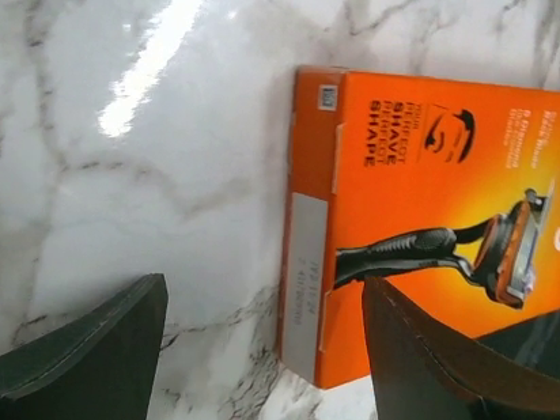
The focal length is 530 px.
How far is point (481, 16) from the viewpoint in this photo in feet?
0.694

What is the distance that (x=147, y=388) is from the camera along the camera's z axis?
12.9cm

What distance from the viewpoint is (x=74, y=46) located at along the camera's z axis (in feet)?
0.421

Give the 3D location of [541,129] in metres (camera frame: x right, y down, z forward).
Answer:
(0.104, -0.032, 0.210)

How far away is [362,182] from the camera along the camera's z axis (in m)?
0.159

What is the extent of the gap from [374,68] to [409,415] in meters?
0.124

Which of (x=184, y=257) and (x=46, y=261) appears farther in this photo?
(x=184, y=257)

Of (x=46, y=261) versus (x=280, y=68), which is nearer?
(x=46, y=261)

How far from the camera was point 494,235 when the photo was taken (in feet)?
0.683

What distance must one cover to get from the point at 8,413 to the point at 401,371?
6.7cm

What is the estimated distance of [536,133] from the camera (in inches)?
8.19

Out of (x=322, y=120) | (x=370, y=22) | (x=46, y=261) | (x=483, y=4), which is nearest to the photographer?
(x=46, y=261)

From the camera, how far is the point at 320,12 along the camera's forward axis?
0.547ft

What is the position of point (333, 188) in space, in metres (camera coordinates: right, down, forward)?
(0.016, -0.006, 0.155)

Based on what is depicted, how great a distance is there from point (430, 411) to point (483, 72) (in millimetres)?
174

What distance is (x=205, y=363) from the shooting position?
170 mm

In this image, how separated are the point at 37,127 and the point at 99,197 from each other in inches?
0.91

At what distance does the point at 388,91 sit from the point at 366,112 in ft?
0.033

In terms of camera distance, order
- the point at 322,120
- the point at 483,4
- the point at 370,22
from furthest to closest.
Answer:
the point at 483,4 > the point at 370,22 > the point at 322,120

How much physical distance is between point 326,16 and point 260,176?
5.4 centimetres

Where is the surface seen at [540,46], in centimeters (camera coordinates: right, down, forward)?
(11.7, -7.4, 23.8)

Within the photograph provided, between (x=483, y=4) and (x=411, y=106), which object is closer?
(x=411, y=106)

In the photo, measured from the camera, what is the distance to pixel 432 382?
0.265 feet
